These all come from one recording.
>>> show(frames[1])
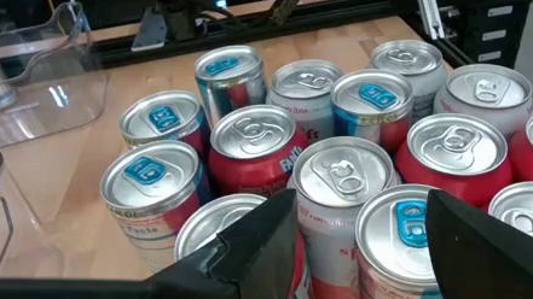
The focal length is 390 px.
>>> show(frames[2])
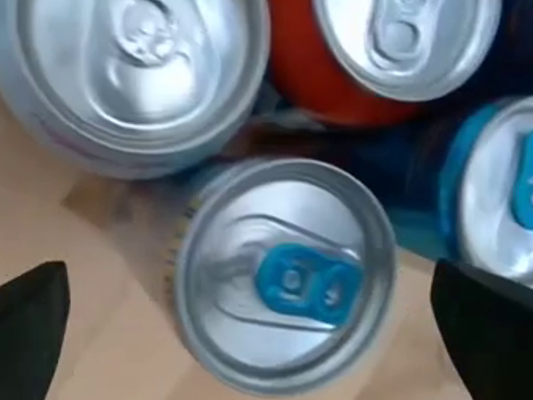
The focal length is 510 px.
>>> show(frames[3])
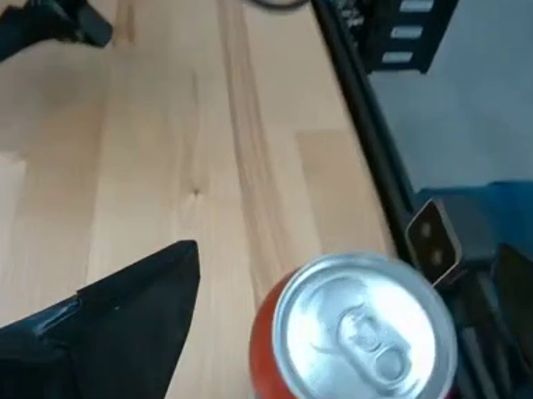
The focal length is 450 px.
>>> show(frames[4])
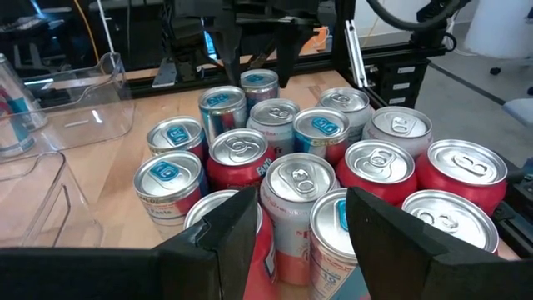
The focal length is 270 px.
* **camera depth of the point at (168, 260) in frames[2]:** 4.2 inches.
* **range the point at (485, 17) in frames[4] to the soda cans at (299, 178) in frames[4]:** 135.6 inches.
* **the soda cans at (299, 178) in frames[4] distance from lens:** 8.2 inches.
